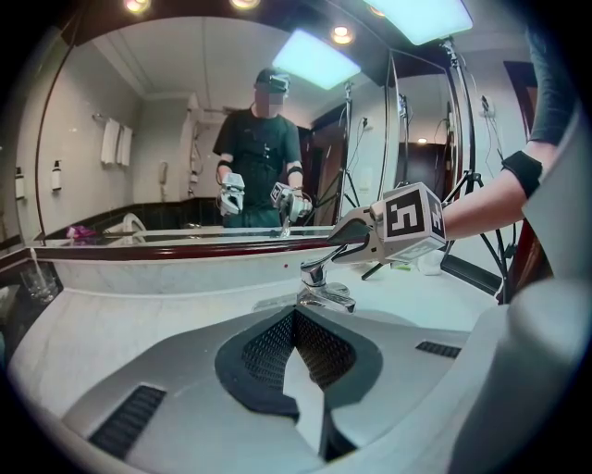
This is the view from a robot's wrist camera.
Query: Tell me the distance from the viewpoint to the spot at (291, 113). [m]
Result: 1.568 m from the camera.
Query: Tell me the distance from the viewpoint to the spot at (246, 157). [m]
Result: 0.742 m from the camera.
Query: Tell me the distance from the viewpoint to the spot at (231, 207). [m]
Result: 0.530 m from the camera.
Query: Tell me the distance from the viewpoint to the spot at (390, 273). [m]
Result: 0.489 m from the camera.
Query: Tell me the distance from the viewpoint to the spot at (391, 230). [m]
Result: 0.154 m from the camera.
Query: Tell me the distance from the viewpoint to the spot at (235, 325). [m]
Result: 0.075 m from the camera.
